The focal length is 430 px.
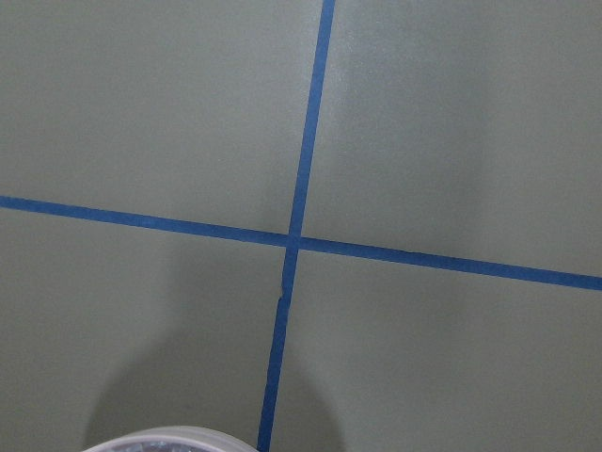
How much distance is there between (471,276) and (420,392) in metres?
0.10

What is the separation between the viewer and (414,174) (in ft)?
1.13

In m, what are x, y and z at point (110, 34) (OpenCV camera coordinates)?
(-0.166, -0.165, 0.376)

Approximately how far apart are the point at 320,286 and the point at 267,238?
0.185 feet

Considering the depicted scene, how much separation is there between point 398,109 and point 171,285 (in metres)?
0.23

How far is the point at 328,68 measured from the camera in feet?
1.18

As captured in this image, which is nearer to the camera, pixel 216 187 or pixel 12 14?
pixel 216 187

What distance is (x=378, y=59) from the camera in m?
0.36

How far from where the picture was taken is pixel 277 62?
36.2cm

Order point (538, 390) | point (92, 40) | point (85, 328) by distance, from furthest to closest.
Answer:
point (92, 40), point (85, 328), point (538, 390)

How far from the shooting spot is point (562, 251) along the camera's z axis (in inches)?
13.03

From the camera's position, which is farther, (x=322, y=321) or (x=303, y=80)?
(x=303, y=80)

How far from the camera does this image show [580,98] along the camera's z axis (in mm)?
342

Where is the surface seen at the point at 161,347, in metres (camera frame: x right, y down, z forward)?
(-0.111, 0.097, 0.344)

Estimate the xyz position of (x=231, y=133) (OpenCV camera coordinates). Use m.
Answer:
(-0.058, -0.075, 0.359)

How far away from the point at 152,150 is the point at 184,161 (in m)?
0.03

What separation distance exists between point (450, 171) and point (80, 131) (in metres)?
0.31

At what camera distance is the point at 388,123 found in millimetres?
350

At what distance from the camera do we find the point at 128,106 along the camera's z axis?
36.7 centimetres

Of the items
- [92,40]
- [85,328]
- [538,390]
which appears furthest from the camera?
[92,40]

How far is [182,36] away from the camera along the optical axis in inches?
14.60

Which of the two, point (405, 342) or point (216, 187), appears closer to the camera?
point (405, 342)

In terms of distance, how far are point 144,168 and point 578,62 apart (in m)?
0.36
